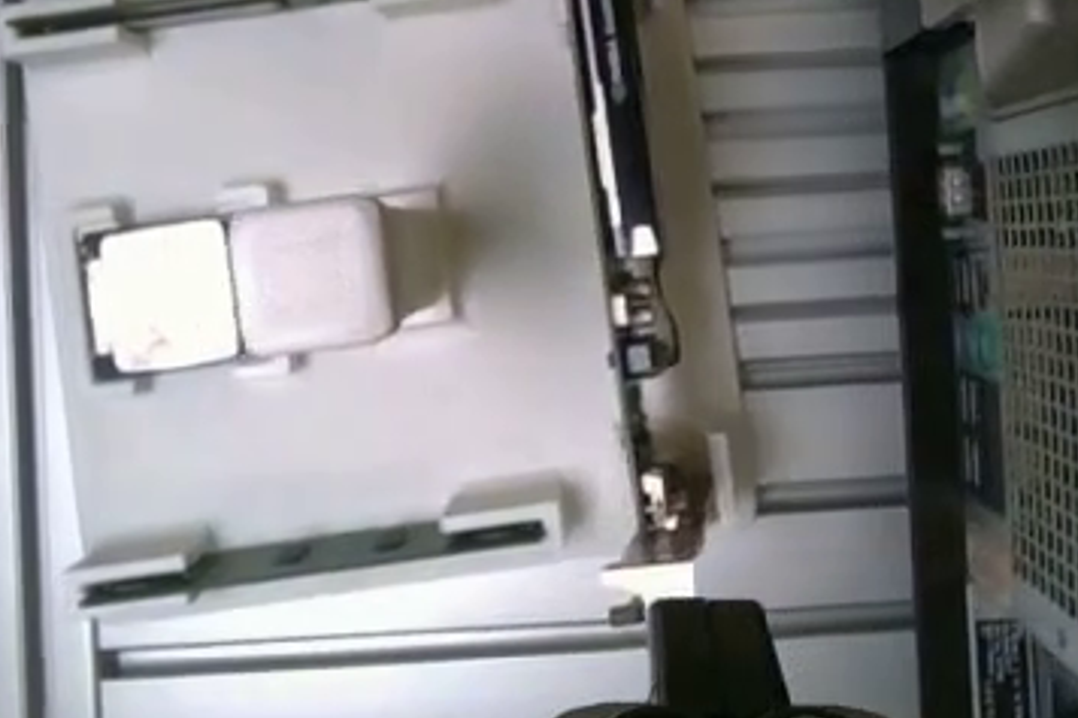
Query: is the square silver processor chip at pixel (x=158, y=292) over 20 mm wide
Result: yes
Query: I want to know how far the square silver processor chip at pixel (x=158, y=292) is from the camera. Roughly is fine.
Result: 355 mm
